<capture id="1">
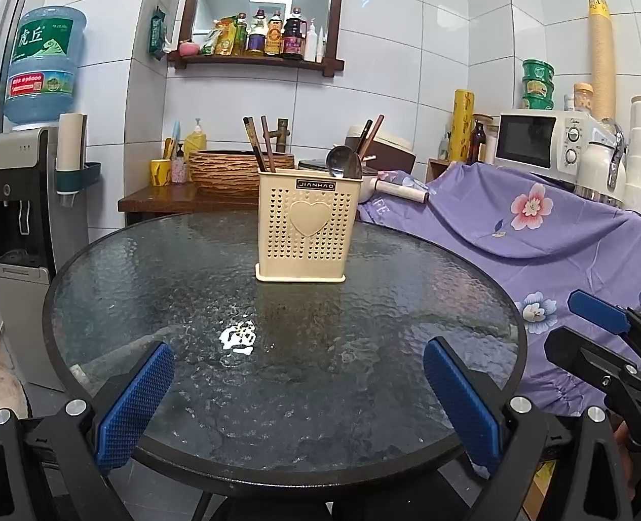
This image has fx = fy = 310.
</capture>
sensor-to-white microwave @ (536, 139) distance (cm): 86.2
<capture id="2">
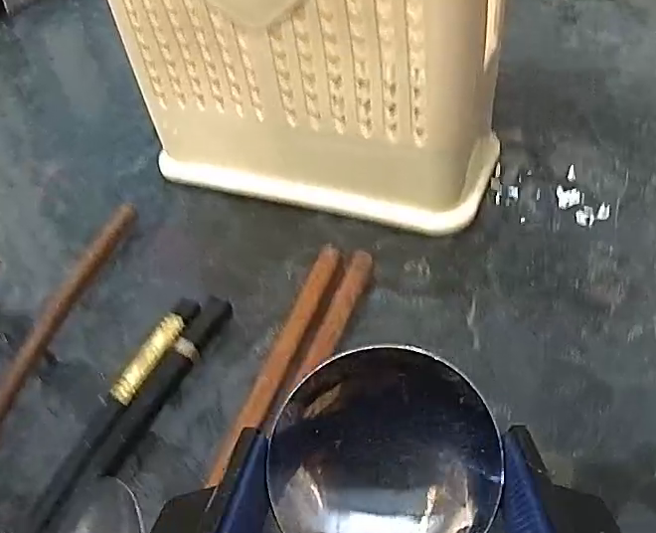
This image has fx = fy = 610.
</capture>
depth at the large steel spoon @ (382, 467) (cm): 10.7
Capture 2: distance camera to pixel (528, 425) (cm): 15.7
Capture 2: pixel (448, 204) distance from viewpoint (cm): 20.8
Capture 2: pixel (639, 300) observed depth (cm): 18.1
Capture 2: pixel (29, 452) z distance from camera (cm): 16.9
